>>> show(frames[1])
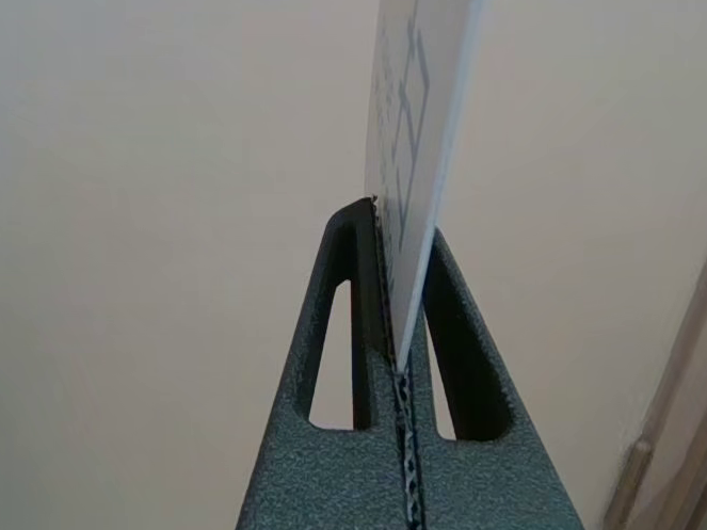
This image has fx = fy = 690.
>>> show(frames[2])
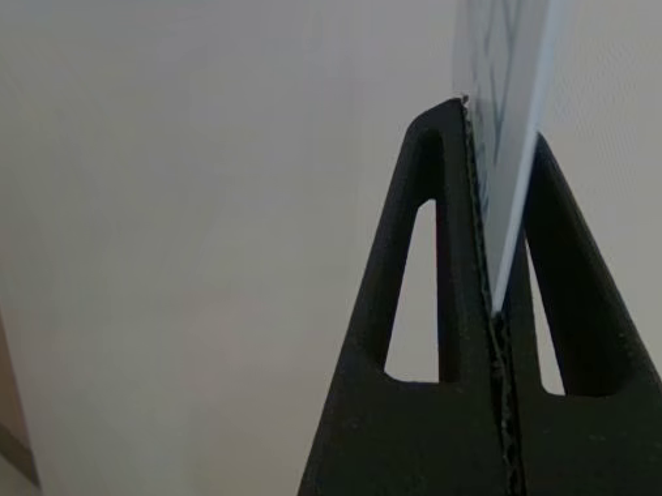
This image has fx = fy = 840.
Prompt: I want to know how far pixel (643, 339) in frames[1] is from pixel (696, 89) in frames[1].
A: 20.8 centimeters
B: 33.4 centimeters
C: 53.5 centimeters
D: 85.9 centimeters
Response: A

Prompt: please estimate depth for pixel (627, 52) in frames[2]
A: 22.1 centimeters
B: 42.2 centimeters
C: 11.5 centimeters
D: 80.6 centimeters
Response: A

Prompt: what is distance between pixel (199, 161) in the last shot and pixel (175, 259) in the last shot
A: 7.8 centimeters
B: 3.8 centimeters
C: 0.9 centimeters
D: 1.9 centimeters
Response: A

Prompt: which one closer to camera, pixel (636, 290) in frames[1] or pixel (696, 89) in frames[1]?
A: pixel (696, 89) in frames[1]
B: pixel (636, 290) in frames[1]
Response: A

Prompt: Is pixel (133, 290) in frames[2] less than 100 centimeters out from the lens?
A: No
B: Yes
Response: B

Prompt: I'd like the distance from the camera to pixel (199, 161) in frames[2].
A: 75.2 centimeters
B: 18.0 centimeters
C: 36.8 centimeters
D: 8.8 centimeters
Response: C

